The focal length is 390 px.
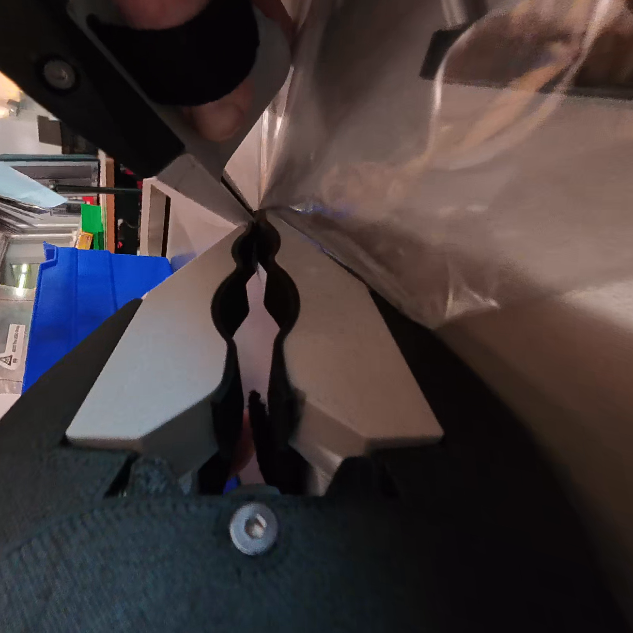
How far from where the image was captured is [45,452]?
5.9cm

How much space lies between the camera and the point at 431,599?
0.168 feet

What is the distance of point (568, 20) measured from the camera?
2.38 inches

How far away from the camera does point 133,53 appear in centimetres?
7.5

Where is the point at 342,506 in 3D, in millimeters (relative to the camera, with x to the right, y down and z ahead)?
(2, 24, 57)

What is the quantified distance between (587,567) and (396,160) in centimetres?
7.8

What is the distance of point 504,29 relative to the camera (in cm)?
6.8

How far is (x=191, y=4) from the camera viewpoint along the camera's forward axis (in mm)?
69

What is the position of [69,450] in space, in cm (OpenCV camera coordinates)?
(-4.0, 2.1, 6.1)

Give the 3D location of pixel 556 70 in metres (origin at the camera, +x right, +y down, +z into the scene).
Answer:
(0.037, -0.040, 0.064)

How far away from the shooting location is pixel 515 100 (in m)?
0.07

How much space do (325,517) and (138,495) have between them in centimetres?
2.6

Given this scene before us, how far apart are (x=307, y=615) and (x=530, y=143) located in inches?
2.95

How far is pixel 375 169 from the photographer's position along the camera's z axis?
0.10m

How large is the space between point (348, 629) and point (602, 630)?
0.03m

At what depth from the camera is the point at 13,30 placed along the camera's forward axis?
57 millimetres
